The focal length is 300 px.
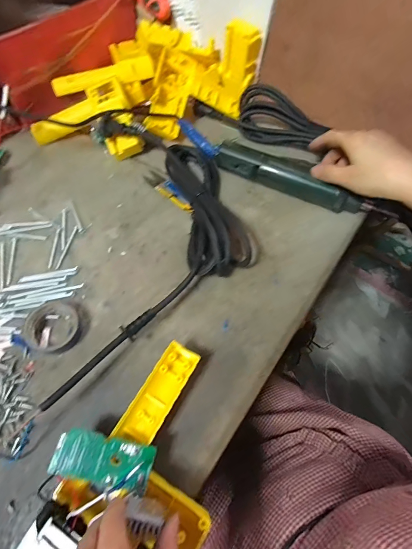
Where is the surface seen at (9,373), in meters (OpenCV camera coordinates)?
(-0.195, 0.099, 0.303)

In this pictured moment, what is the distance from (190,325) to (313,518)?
0.240 meters

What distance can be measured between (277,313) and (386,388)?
39.00 inches

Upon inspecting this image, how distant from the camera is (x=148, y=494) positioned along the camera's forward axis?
0.244m

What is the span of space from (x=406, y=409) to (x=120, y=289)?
114.6 centimetres

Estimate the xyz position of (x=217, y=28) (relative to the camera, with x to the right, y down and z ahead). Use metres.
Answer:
(0.018, -0.388, 0.470)

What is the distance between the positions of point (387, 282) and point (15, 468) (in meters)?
1.375

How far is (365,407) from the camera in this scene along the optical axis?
1.033 m

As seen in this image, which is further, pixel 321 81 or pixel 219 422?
pixel 321 81

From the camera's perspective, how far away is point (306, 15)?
0.397 metres

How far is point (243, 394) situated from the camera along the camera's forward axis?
0.990 feet

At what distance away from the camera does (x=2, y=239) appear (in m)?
0.377

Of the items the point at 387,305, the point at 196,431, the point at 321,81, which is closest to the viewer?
the point at 196,431

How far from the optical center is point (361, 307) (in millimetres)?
1199

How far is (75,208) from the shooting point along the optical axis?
1.319 ft

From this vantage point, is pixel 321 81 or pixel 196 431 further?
pixel 321 81

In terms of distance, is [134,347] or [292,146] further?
[292,146]

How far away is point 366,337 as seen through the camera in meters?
1.151

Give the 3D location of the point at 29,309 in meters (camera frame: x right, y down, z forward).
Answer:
(-0.196, 0.038, 0.336)

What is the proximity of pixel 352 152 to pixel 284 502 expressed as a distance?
399mm

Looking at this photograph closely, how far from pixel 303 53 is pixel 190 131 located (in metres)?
0.201

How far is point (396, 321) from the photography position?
118.9cm

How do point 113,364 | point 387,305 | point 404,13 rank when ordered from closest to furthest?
point 113,364, point 404,13, point 387,305
